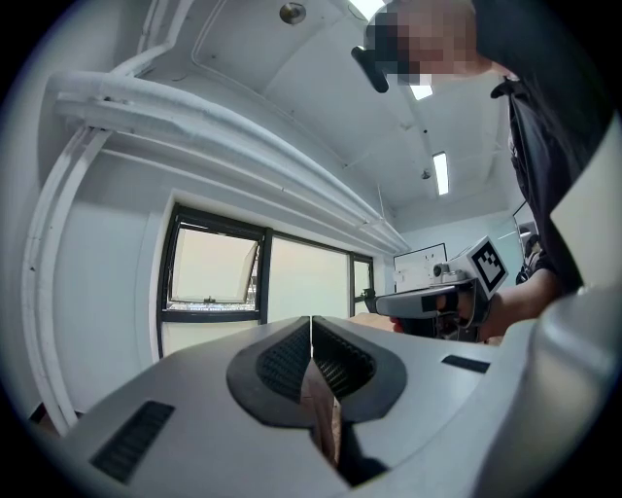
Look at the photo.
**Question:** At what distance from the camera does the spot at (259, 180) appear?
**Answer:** The camera is 114 cm from the spot at (259, 180).

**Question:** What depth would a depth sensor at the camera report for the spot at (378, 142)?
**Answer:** Roughly 191 cm.

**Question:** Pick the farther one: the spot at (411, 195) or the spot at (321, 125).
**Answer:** That's the spot at (411, 195).

